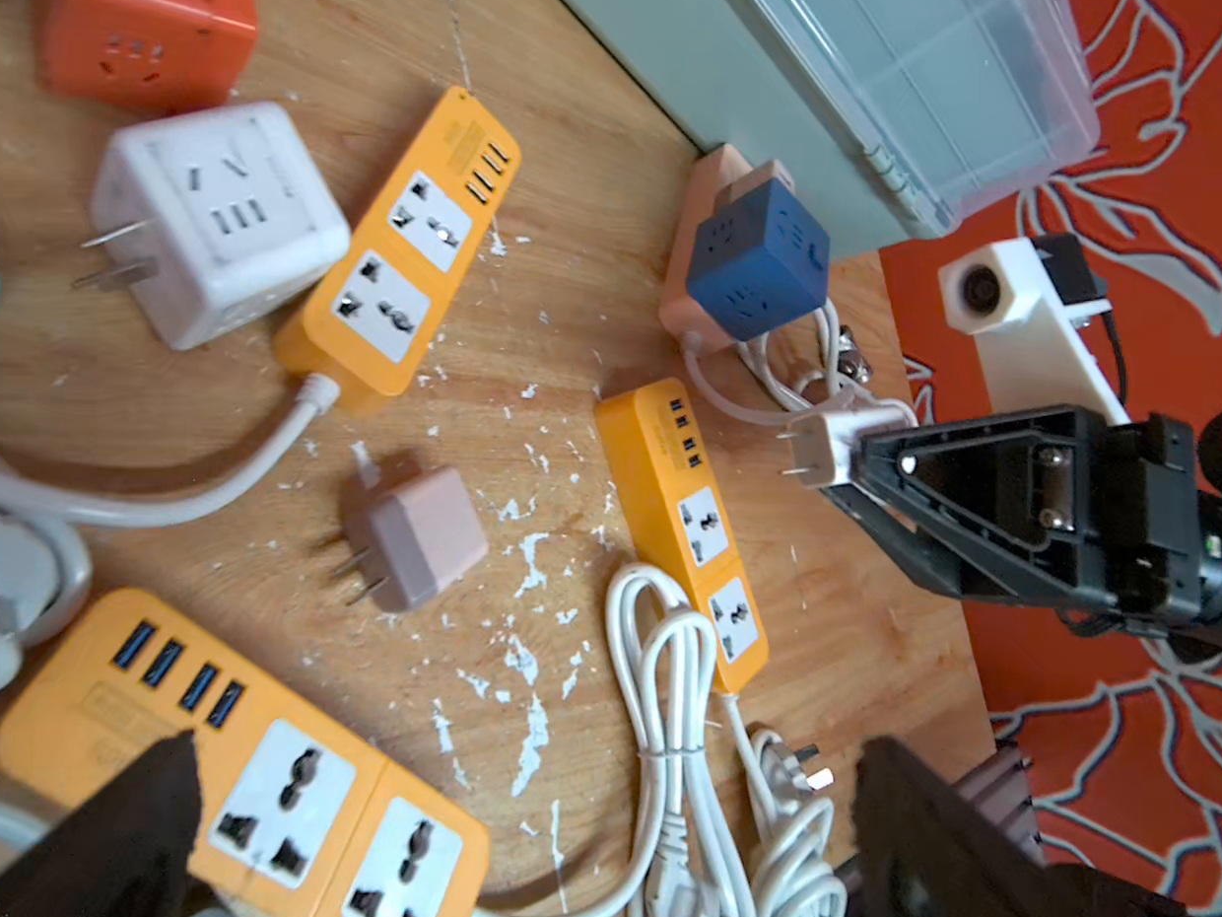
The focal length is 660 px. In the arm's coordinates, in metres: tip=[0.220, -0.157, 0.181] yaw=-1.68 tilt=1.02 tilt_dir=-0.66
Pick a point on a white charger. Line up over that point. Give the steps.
White charger: pixel (215, 216)
Where the gripper would land: (219, 706)
Offset right in the image ≈ -0.028 m
Offset up in the image ≈ 0.132 m
Image right, in the arm's axes = (cos(yaw), sin(yaw)) = (cos(-1.68), sin(-1.68)) = (-0.109, -0.994)
Image up, in the arm's axes = (-sin(yaw), cos(yaw)) = (0.994, -0.109)
Move = offset right × image right + offset up × image up = -0.028 × (-0.109, -0.994) + 0.132 × (0.994, -0.109) = (0.134, 0.013) m
New position = tip + move = (0.220, -0.157) + (0.134, 0.013) = (0.354, -0.144) m
Distance to move = √(0.134² + 0.013²) = 0.135 m
Lined up to begin with (within 0.02 m)? 0.135 ≥ 0.02, so no
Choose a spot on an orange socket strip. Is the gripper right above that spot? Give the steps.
Orange socket strip: pixel (320, 815)
Where the gripper would land: (219, 706)
Offset right in the image ≈ 0.035 m
Offset up in the image ≈ -0.031 m
Image right, in the arm's axes = (cos(yaw), sin(yaw)) = (cos(-1.68), sin(-1.68)) = (-0.109, -0.994)
Image up, in the arm's axes = (-sin(yaw), cos(yaw)) = (0.994, -0.109)
Move = offset right × image right + offset up × image up = 0.035 × (-0.109, -0.994) + (-0.031) × (0.994, -0.109) = (-0.035, -0.031) m
New position = tip + move = (0.220, -0.157) + (-0.035, -0.031) = (0.185, -0.188) m
Distance to move = √((-0.035)² + (-0.031)²) = 0.047 m
Lined up (within 0.02 m)? 0.047 ≥ 0.02, so no
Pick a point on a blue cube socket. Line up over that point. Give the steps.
Blue cube socket: pixel (760, 252)
Where the gripper would land: (219, 706)
Offset right in the image ≈ 0.240 m
Offset up in the image ≈ 0.205 m
Image right, in the arm's axes = (cos(yaw), sin(yaw)) = (cos(-1.68), sin(-1.68)) = (-0.109, -0.994)
Image up, in the arm's axes = (-sin(yaw), cos(yaw)) = (0.994, -0.109)
Move = offset right × image right + offset up × image up = 0.240 × (-0.109, -0.994) + 0.205 × (0.994, -0.109) = (0.178, -0.261) m
New position = tip + move = (0.220, -0.157) + (0.178, -0.261) = (0.398, -0.418) m
Distance to move = √(0.178² + (-0.261)²) = 0.316 m
Lined up to begin with (within 0.02 m)? 0.316 ≥ 0.02, so no
